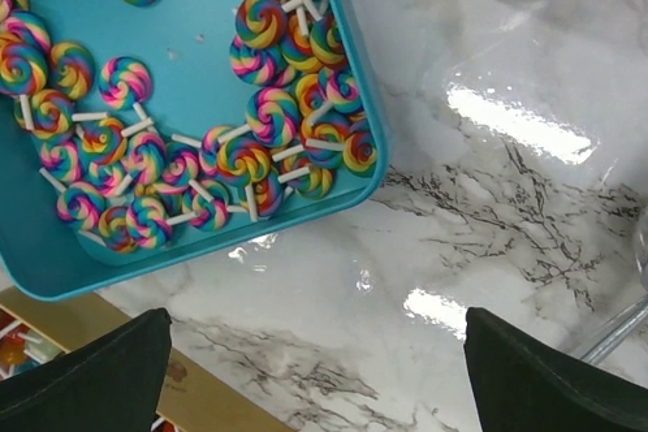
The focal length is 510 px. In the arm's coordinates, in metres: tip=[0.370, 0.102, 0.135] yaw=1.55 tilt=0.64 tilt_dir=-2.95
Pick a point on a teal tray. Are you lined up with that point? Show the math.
Teal tray: pixel (181, 35)
Spot straight below the gripper: (360, 236)
Offset right in the picture ≈ -0.086 m
Offset up in the picture ≈ 0.099 m
Picture right, in the arm's axes = (cos(yaw), sin(yaw)) = (cos(1.55), sin(1.55)) = (0.021, 1.000)
Picture up, in the arm's axes = (-sin(yaw), cos(yaw)) = (-1.000, 0.021)
Move = offset right * picture right + offset up * picture up = -0.086 * (0.021, 1.000) + 0.099 * (-1.000, 0.021) = (-0.101, -0.084) m
Target = tip + move = (0.370, 0.102) + (-0.101, -0.084) = (0.269, 0.018) m
Length of the move = sqrt((-0.101)^2 + (-0.084)^2) = 0.131 m
Lined up (within 0.02 m)? 0.131 >= 0.02, so no
